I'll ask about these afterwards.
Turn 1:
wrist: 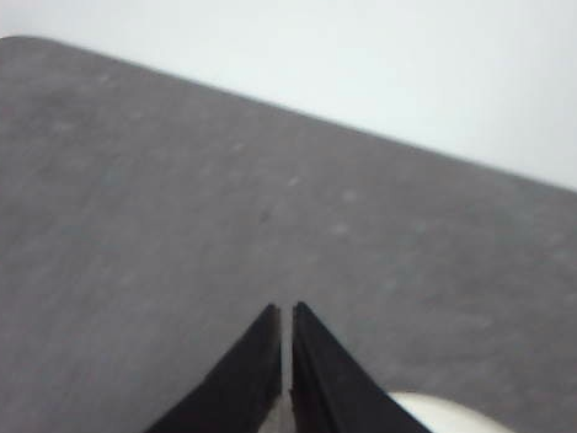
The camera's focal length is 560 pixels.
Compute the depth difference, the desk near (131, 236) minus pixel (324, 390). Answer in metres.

0.355 meters

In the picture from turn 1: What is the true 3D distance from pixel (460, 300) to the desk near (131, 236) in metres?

0.293 meters

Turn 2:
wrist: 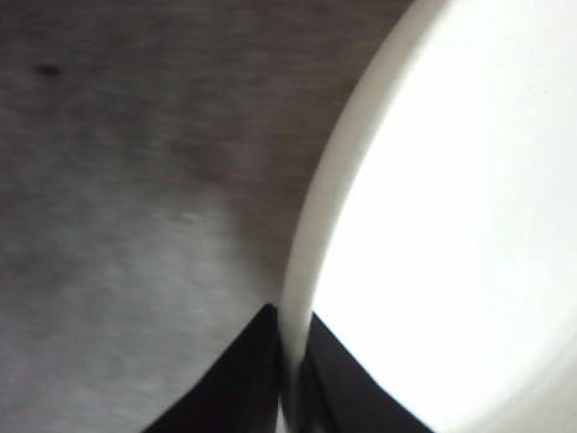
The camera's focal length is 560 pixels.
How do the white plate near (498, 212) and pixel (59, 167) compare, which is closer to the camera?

pixel (59, 167)

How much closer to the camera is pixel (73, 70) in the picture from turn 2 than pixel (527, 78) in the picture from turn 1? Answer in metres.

0.626 meters

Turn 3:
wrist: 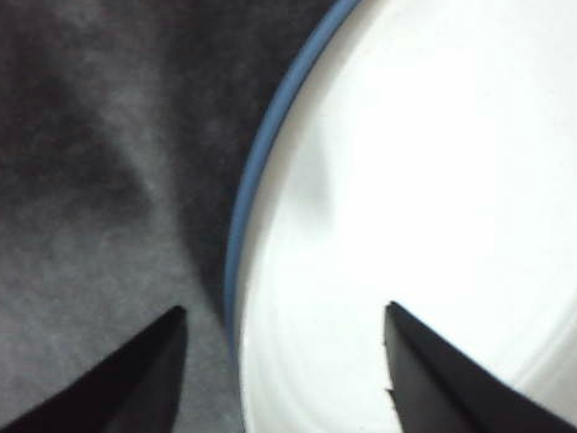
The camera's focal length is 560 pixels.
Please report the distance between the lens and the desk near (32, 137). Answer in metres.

0.126 meters

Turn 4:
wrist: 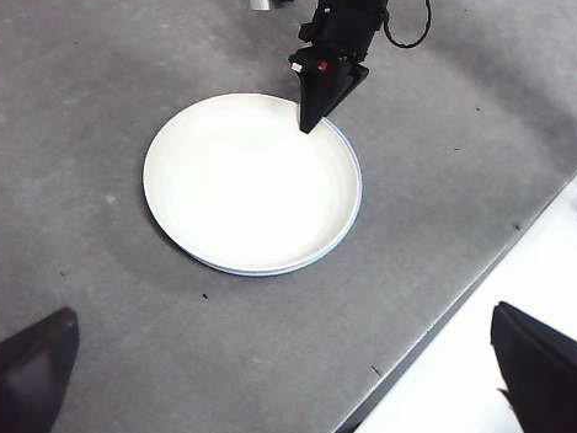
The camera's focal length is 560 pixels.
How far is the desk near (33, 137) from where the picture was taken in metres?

0.564 meters

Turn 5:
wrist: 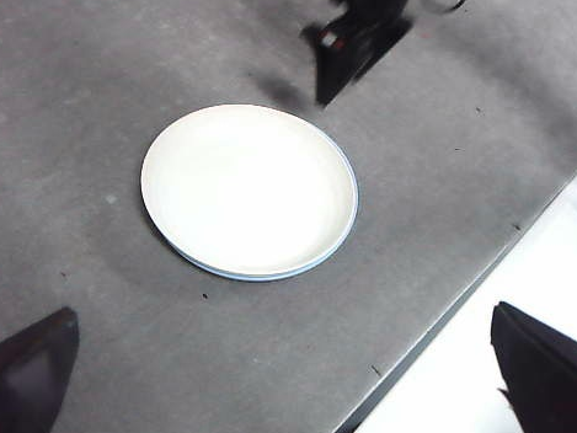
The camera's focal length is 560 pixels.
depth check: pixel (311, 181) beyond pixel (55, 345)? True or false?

true

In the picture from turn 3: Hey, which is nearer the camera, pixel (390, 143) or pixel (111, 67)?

pixel (111, 67)

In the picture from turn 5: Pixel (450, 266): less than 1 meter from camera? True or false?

true

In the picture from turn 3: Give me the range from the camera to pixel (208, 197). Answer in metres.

0.151 meters

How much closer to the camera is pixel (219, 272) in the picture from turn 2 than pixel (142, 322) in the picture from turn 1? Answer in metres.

0.218 meters

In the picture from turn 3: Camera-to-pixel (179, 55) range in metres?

0.133 meters

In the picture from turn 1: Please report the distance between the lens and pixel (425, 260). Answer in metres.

0.547 meters

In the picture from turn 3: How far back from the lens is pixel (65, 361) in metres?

0.150 meters

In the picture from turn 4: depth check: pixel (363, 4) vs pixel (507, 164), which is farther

pixel (507, 164)

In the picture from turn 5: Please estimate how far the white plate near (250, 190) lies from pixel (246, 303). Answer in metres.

0.120 meters

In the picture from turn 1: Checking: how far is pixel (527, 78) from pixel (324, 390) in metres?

0.752 meters

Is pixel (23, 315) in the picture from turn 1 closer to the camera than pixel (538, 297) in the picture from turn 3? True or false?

false

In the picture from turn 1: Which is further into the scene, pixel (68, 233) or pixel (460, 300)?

pixel (460, 300)

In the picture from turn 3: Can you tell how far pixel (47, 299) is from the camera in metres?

0.142 meters

